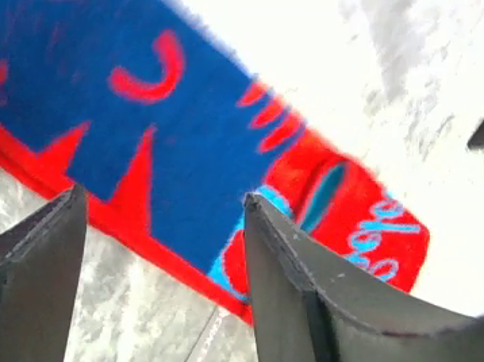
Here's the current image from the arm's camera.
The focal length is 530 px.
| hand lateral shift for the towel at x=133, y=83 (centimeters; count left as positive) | 2.3 |
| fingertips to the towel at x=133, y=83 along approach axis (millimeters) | 123 |
